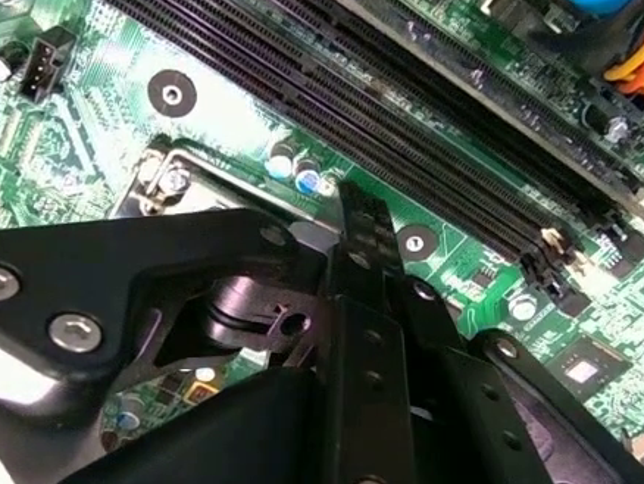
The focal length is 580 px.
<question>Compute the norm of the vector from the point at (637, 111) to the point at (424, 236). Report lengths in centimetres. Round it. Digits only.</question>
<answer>6</answer>
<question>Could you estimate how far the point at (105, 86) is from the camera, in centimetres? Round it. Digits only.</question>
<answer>14</answer>
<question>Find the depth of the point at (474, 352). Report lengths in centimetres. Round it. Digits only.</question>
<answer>12</answer>
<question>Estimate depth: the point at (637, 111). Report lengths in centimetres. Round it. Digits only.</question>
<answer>12</answer>
